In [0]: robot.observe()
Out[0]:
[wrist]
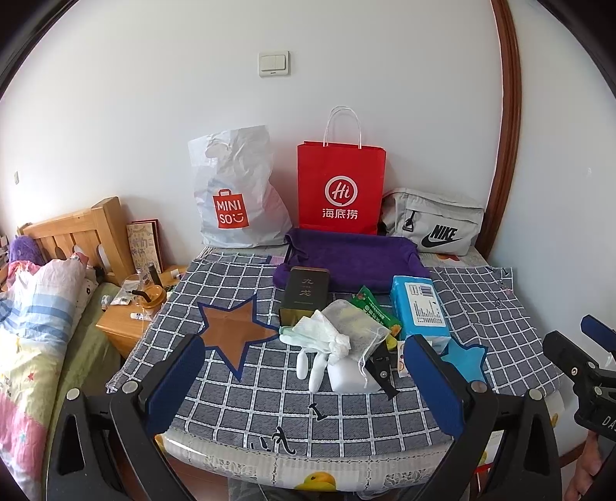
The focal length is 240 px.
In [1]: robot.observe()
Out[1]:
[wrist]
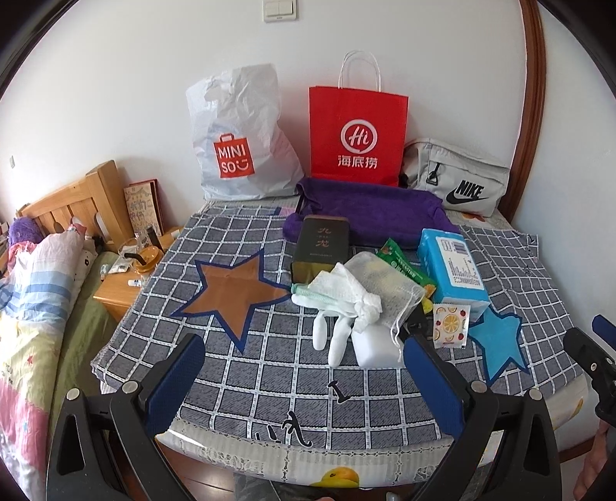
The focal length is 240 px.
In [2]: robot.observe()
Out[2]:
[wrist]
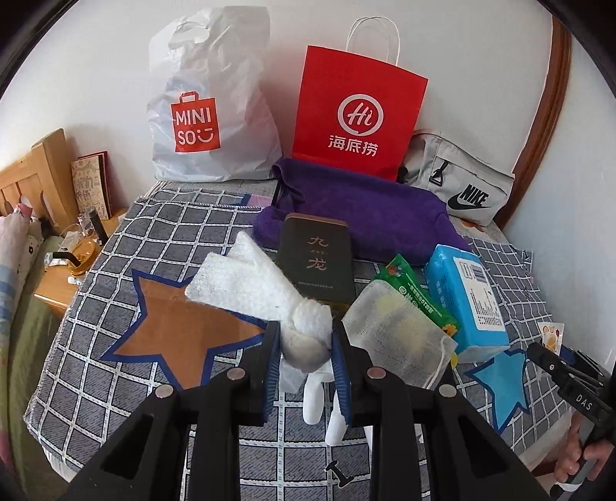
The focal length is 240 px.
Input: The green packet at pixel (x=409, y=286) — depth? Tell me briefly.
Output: Close to 27.1 centimetres.
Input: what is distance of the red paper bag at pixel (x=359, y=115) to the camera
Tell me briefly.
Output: Around 38.0 centimetres.
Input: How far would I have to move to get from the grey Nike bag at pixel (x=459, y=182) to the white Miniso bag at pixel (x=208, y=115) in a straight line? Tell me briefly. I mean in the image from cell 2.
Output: Approximately 51.1 centimetres.
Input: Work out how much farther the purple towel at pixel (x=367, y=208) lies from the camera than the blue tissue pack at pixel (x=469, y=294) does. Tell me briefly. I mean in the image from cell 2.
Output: 18.0 centimetres behind.
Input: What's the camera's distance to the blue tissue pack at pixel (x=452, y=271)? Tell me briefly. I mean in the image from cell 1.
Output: Roughly 30.8 centimetres.
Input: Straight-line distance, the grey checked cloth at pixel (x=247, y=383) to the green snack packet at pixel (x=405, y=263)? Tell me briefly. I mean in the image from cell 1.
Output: Best guess: 28.4 centimetres.
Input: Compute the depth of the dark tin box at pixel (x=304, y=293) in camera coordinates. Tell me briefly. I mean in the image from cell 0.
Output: 40.7 centimetres.
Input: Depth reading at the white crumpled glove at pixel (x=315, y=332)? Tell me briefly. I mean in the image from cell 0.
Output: Estimated at 33.4 centimetres.
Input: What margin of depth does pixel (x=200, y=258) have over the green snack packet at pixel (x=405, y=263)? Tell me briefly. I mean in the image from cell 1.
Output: By about 5.4 centimetres.
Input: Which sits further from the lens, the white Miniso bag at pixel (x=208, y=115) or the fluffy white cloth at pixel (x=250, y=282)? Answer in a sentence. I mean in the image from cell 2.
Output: The white Miniso bag is more distant.
